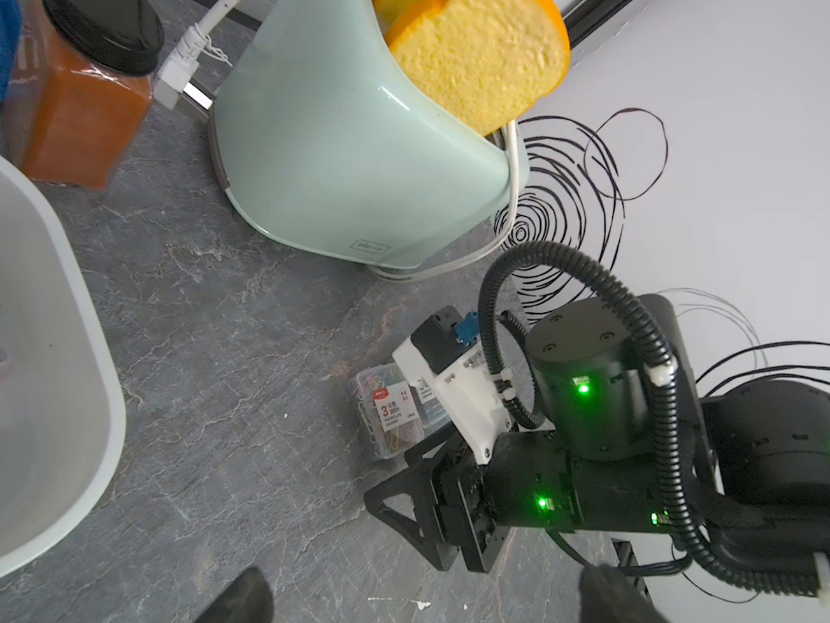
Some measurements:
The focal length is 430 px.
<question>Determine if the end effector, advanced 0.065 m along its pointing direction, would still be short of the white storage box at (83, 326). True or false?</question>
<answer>true</answer>
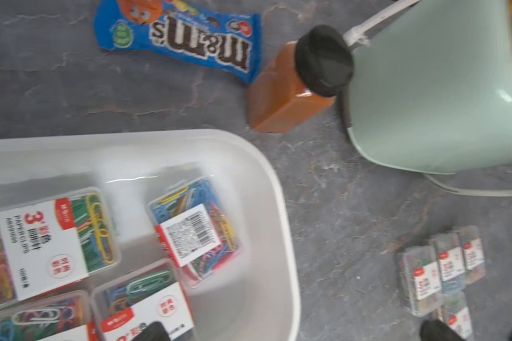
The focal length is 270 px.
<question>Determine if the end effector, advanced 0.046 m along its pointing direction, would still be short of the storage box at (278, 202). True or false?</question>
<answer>true</answer>
